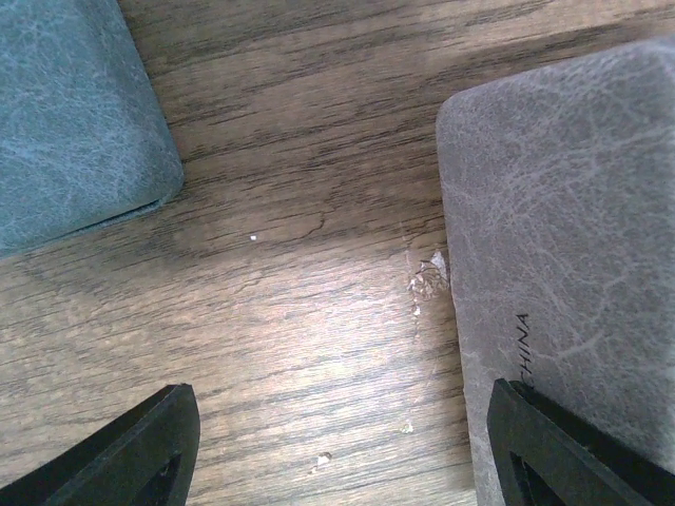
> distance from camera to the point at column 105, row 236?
Depth: 13 centimeters.
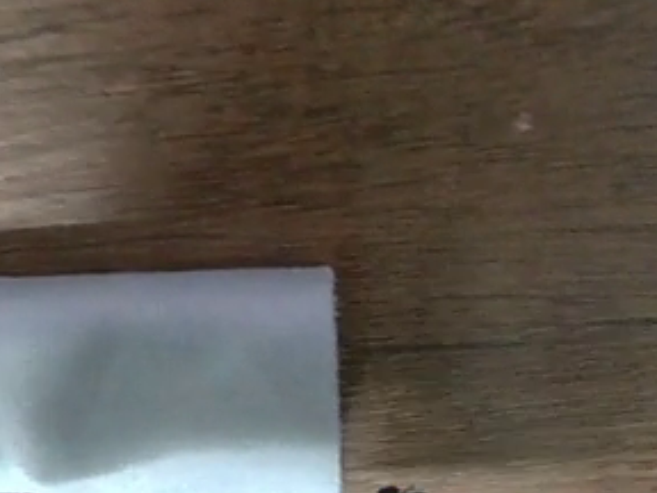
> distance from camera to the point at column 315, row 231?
Depth: 10 centimeters.
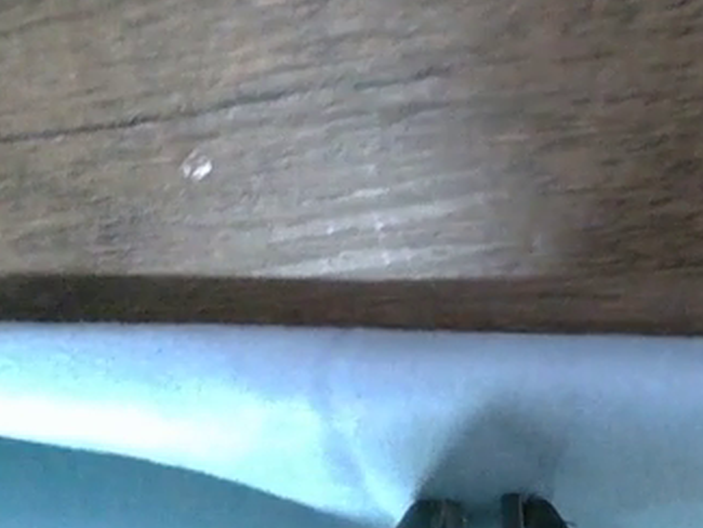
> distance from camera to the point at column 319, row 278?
Depth: 9 centimeters.
